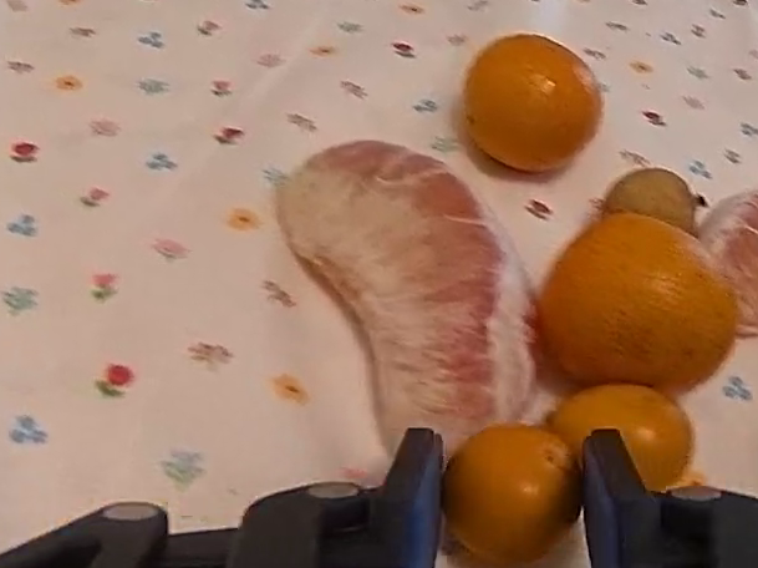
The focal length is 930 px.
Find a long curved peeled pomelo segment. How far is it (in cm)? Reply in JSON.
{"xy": [418, 292], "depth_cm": 19.4}
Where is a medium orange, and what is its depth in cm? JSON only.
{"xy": [530, 101], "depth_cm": 24.4}
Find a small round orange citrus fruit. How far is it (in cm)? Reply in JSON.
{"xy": [512, 493], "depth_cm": 14.1}
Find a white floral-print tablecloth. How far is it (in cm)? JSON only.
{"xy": [30, 148], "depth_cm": 21.5}
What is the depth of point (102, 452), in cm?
15.9
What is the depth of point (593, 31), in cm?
33.6
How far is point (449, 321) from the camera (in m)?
0.190
